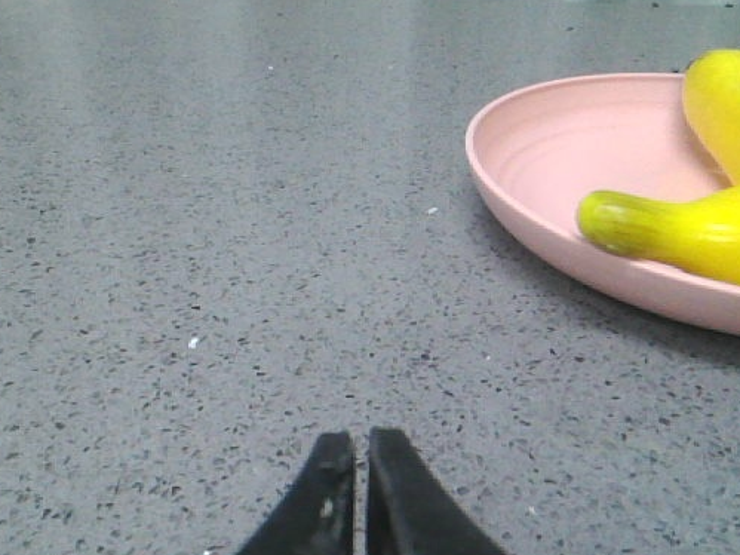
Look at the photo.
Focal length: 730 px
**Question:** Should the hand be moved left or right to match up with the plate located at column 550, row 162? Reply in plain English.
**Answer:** In the photo, the plate located at column 550, row 162 is found to the right of the gripper.

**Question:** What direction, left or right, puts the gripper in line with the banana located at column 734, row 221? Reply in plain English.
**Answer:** For alignment with the banana located at column 734, row 221, the direction of travel is right.

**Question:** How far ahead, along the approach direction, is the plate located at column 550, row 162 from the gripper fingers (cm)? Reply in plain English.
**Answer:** Counting only the direction the gripper points, the plate located at column 550, row 162 is ahead of the jaw tips by 21.6cm.

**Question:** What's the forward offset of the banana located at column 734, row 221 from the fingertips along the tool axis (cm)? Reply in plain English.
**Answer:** Looking down the gripper's axis, the fingertips are behind the banana located at column 734, row 221 by 9.8cm.

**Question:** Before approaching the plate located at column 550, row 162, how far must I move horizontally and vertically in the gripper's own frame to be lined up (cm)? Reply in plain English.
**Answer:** The sideways and vertical offset from the gripper's axis to the plate located at column 550, row 162 is 8.5cm right and 2.1cm up.

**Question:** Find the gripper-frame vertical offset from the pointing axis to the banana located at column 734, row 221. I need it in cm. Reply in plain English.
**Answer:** The gripper's vertical error to the banana located at column 734, row 221, expressed in its own frame, is 2.4cm up.

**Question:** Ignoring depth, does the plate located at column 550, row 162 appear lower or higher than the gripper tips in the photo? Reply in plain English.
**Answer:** In the photo, the plate located at column 550, row 162 appears higher than the gripper tips.

